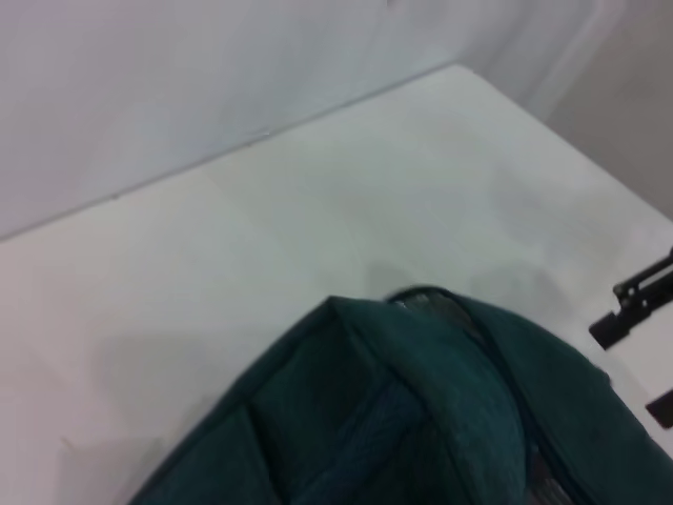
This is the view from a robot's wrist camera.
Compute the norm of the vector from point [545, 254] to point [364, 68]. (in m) 0.238 m
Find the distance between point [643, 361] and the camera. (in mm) 538 mm
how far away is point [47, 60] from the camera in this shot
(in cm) 31.2 cm
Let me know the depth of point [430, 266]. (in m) 0.517 m
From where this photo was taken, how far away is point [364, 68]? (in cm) 59.4 cm
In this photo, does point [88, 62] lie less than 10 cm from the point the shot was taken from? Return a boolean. false
